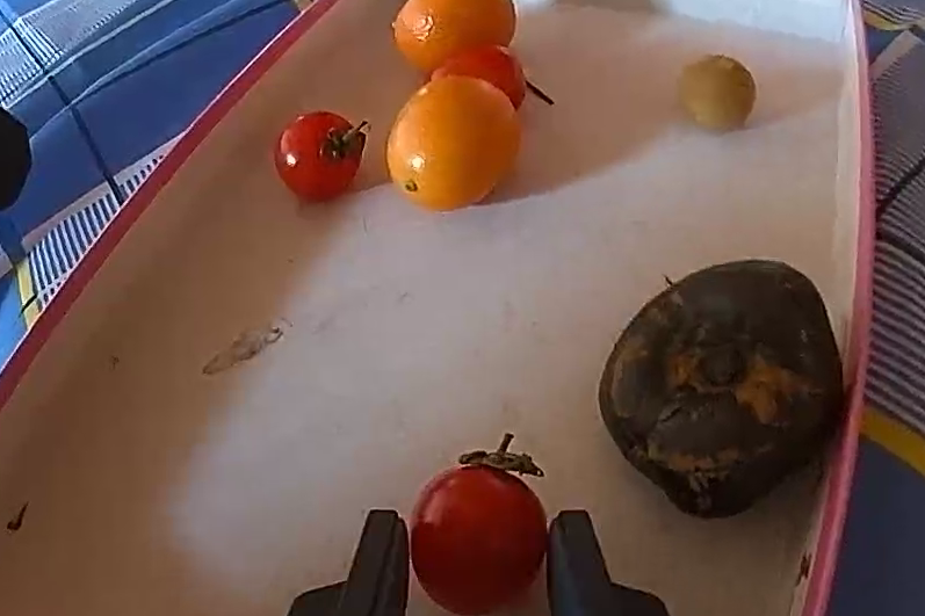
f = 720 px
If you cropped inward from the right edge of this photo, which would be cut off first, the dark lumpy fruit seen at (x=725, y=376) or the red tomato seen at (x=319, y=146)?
The dark lumpy fruit.

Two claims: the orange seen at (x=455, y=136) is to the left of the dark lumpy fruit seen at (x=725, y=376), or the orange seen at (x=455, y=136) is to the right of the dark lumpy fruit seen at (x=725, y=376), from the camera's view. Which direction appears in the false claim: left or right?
Right.

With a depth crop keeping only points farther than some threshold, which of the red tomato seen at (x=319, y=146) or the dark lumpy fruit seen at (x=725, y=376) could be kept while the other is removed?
The red tomato.

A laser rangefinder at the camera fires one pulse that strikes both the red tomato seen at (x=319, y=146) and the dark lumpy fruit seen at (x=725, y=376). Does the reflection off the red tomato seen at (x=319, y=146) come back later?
Yes.

